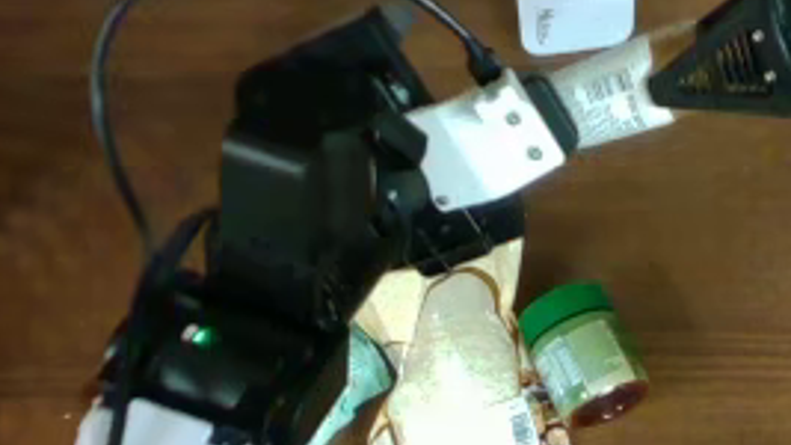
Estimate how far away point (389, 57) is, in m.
0.634
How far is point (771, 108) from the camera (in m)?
0.682
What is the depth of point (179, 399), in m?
0.510
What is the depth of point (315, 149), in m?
0.515
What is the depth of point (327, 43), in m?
0.648
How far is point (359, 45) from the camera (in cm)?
64.3
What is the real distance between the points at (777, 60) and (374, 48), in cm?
19.9
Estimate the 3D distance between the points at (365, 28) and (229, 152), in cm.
14.6
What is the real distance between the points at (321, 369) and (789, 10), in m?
0.290
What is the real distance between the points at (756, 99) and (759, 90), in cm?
0.6
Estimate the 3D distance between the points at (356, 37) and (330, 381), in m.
0.179
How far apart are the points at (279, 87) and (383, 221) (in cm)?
10.1
